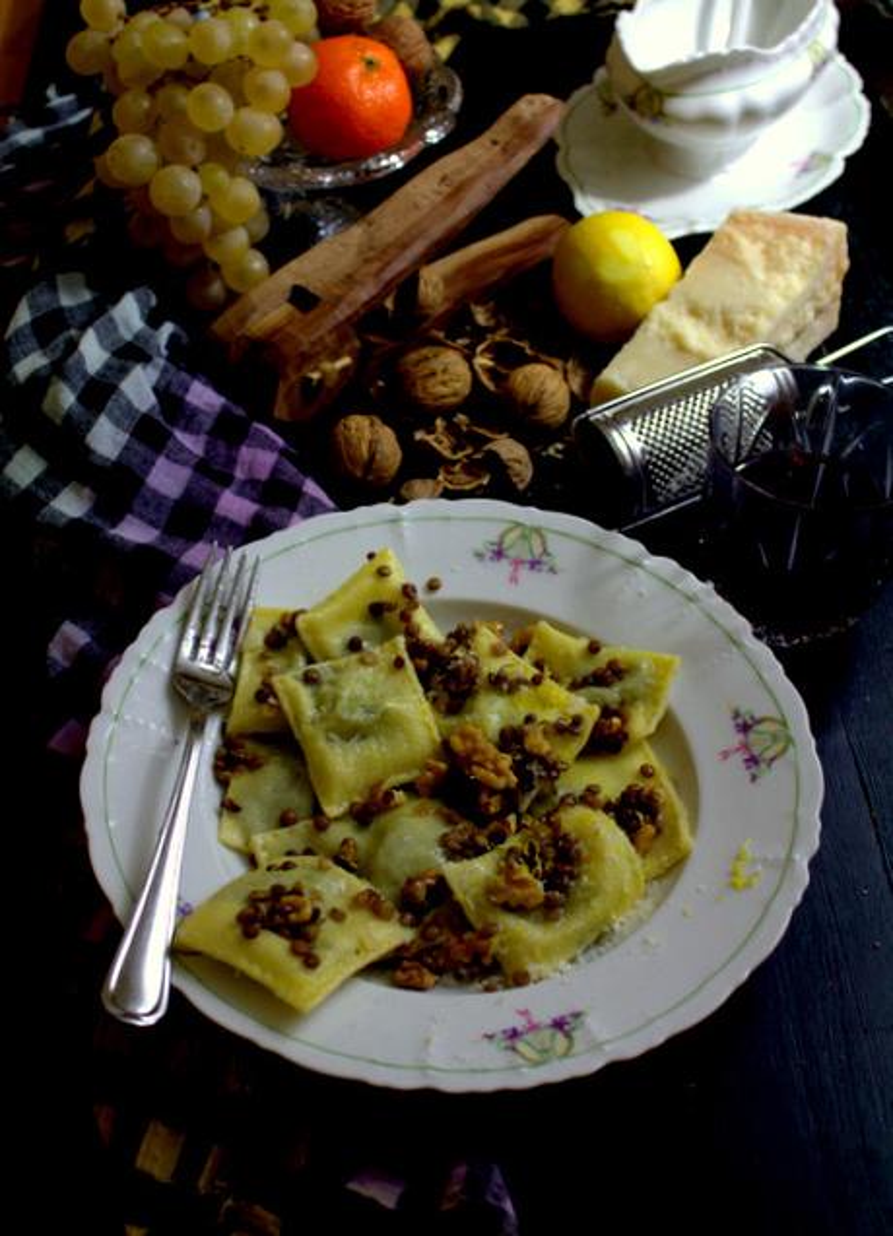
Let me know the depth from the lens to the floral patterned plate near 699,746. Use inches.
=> 31.3 in
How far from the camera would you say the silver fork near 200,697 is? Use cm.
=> 80.5 cm
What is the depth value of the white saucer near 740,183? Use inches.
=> 42.5 in
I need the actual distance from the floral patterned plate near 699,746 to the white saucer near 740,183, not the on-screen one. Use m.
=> 0.390 m
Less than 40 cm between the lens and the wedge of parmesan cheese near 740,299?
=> no
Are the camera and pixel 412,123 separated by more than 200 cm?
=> no
